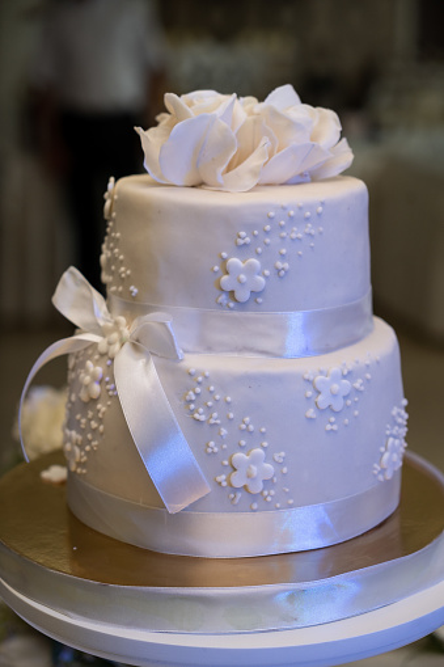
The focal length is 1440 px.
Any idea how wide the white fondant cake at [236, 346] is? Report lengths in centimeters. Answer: 21.4 centimeters
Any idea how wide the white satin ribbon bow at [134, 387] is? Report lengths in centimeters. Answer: 11.9 centimeters
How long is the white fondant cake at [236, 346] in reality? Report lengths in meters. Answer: 0.305 meters
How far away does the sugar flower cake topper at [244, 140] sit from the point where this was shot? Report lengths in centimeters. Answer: 99.1 centimeters
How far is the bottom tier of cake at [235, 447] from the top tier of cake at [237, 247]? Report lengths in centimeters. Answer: 13.3 centimeters
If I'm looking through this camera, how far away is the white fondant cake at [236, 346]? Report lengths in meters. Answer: 0.965 meters
